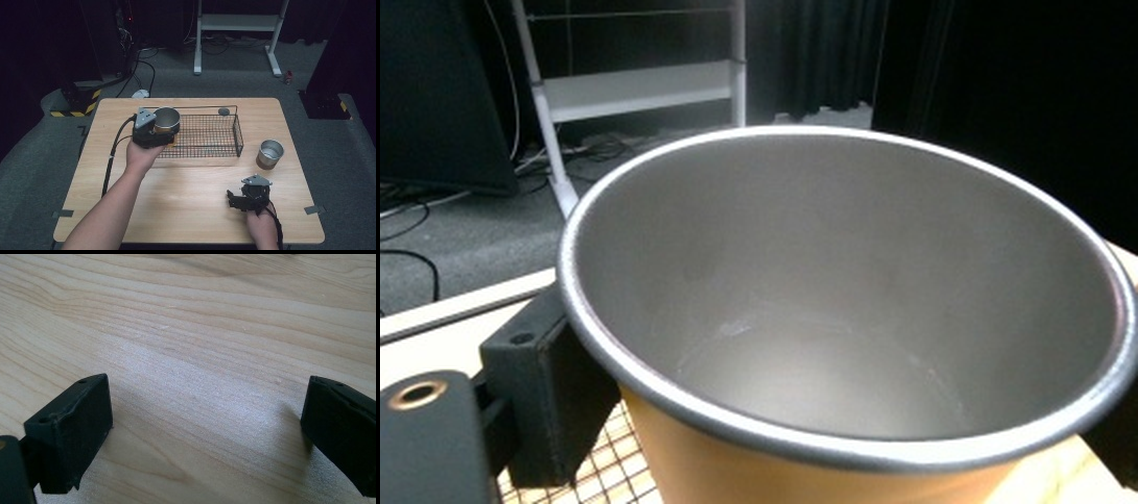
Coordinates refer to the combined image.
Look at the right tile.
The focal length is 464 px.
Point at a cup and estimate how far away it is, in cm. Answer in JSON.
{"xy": [848, 312], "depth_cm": 13.9}
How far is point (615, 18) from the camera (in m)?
1.72
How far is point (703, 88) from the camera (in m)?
1.79
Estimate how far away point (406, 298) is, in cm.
126.7
